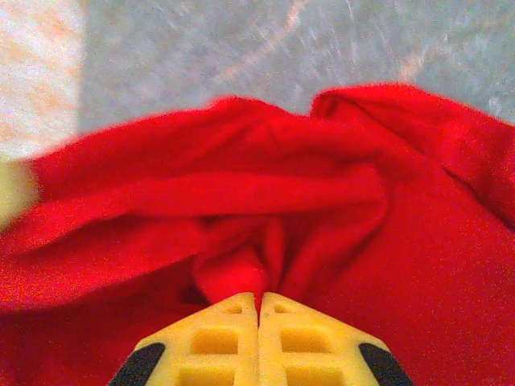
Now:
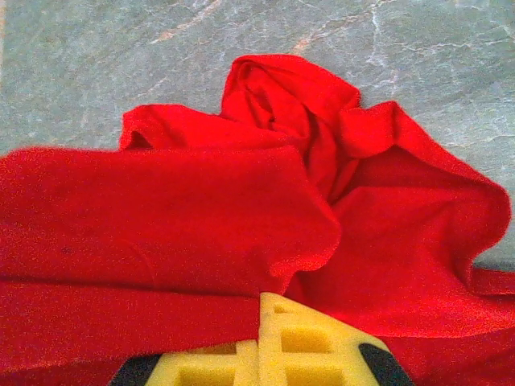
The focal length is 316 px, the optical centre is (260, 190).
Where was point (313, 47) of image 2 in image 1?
[429, 69]
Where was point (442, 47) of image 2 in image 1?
out of view
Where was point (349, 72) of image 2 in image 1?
[494, 100]
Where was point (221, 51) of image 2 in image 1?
[298, 83]
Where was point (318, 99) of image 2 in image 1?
[449, 144]
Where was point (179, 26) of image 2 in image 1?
[246, 59]
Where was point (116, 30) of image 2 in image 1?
[178, 72]
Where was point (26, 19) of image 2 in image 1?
[100, 71]
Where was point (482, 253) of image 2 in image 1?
out of view
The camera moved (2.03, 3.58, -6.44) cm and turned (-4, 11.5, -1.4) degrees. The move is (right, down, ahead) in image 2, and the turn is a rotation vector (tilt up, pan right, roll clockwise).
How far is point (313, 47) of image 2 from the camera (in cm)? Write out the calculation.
Same point in image 1: (429, 69)
Lens distortion: small
Without the rotation = (429, 69) rotated by (4, -11.5, 1.4) degrees = (361, 57)
Shift in x = 361 - 313 = 48 px
Pixels from centre = 361 - 260 = 101 px
Depth = (focal length * move right - pixels from centre * move ahead) / shift = (316 * 2.03 - 101 * (-6.44)) / 48 = (641.48 - (-650.44)) / 48 = 1291.92 / 48 = 26.9 cm
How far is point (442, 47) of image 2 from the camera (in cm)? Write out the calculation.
Same point in image 1: out of view, so can't triangulate
Depth: about 21.9 cm
